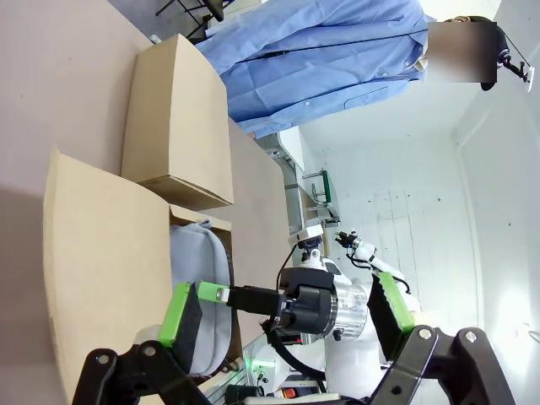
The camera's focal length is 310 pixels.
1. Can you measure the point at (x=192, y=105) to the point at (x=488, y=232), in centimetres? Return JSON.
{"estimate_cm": 349.2}
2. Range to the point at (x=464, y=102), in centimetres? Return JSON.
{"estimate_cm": 277.2}
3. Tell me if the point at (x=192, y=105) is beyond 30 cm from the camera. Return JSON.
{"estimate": true}
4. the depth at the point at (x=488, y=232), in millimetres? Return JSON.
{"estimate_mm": 2787}
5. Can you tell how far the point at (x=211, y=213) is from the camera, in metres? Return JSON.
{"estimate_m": 0.637}
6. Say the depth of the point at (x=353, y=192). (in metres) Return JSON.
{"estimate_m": 3.528}
